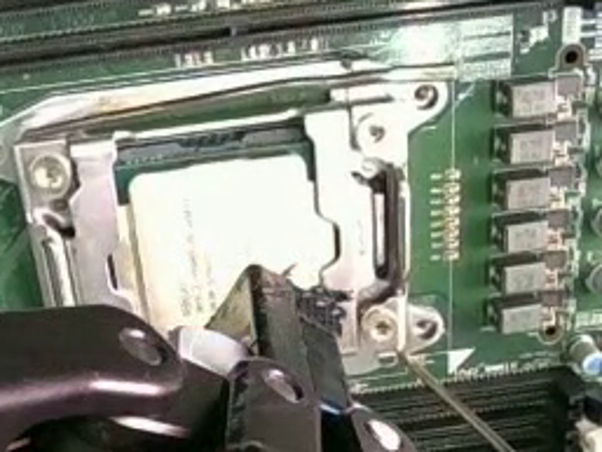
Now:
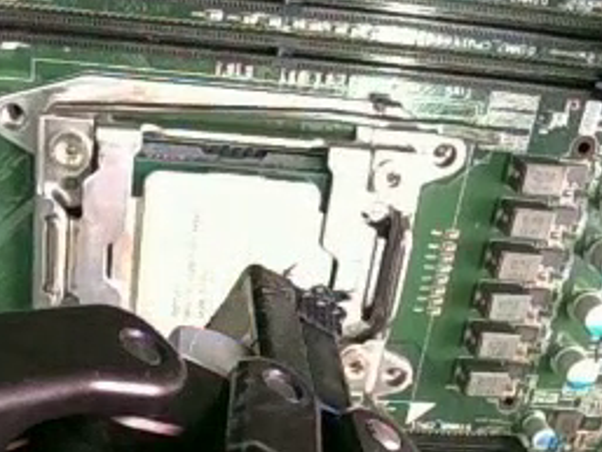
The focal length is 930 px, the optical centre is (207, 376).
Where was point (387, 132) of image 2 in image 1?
[361, 86]
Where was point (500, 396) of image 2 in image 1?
[540, 328]
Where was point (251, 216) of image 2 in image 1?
[242, 199]
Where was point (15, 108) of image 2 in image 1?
out of view
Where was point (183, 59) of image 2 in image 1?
[141, 60]
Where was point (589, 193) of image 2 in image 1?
[587, 102]
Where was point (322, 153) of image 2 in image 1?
[298, 122]
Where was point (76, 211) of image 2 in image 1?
[69, 231]
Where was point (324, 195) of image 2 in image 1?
[310, 163]
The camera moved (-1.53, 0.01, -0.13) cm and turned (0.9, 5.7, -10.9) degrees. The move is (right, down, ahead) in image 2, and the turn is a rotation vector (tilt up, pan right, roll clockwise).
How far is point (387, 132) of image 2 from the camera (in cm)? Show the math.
Same point in image 1: (361, 86)
Lens distortion: small
With the camera's turn undone = (361, 86) rotated by (-0.9, -5.7, 10.9) degrees = (317, 131)
Parallax in x = 317 - 387 = -70 px
Pixels from centre = 317 - 207 = 110 px
Depth = (focal length * move right - pixels from centre * move ahead) / parallax = (930 * (-1.53) - 110 * (-0.13)) / (-70) = (-1422.9 - (-14.3)) / (-70) = -1408.6 / (-70) = 20.1 cm
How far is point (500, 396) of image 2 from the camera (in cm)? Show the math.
Same point in image 1: (540, 328)
Lens distortion: small
With the camera's turn undone = (540, 328) rotated by (-0.9, -5.7, 10.9) degrees = (441, 397)
Parallax in x = 441 - 500 = -59 px
Pixels from centre = 441 - 207 = 234 px
Depth = (focal length * move right - pixels from centre * move ahead) / parallax = (930 * (-1.53) - 234 * (-0.13)) / (-59) = (-1422.9 - (-30.42)) / (-59) = -1392.48 / (-59) = 23.6 cm
